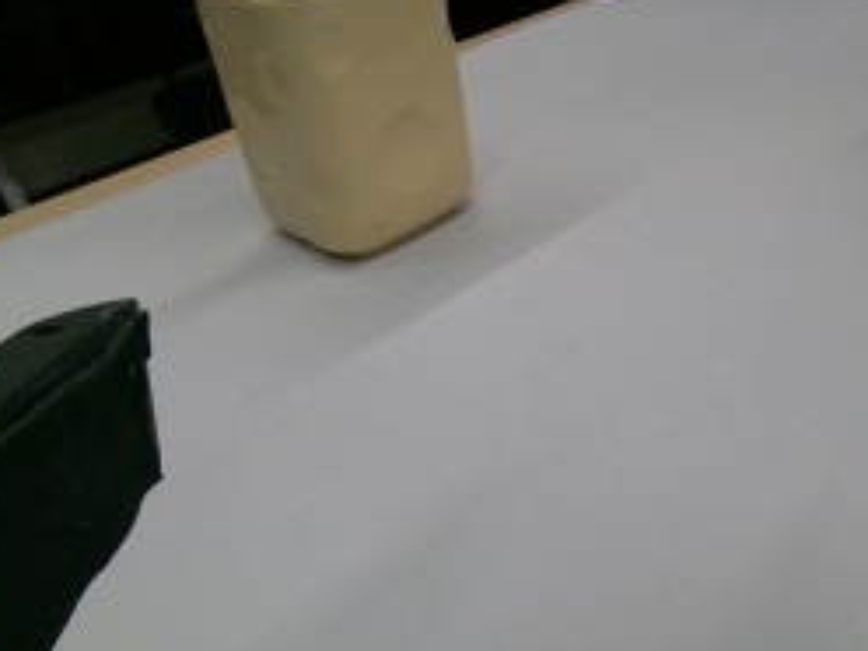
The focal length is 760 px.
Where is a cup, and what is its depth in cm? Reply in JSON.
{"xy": [344, 99], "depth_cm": 28.6}
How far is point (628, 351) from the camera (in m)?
0.26
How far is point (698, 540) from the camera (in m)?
0.19
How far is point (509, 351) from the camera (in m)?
0.27
